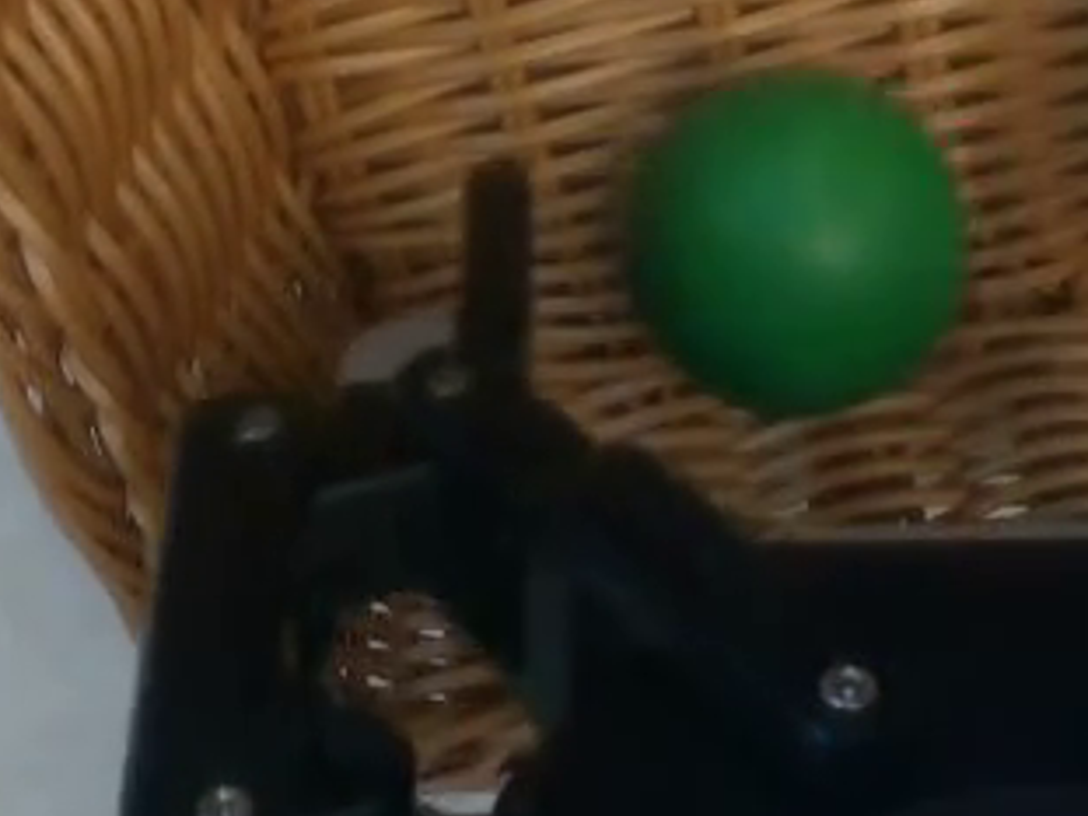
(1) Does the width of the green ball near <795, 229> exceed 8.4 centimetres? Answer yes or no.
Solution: no
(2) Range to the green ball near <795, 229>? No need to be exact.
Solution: 26 centimetres
